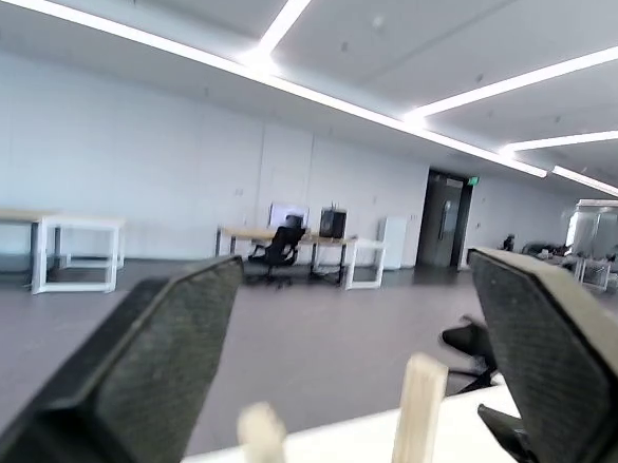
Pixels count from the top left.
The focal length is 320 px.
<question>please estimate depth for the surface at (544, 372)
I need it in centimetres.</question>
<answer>Approximately 5.6 cm</answer>
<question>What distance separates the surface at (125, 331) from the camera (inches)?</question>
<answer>Approximately 2.1 in</answer>
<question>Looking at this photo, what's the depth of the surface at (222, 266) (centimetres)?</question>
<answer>Approximately 8.5 cm</answer>
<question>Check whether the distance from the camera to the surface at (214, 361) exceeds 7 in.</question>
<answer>No</answer>
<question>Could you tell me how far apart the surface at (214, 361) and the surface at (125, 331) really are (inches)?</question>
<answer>Approximately 1.1 in</answer>
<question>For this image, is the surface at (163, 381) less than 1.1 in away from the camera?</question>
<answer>No</answer>
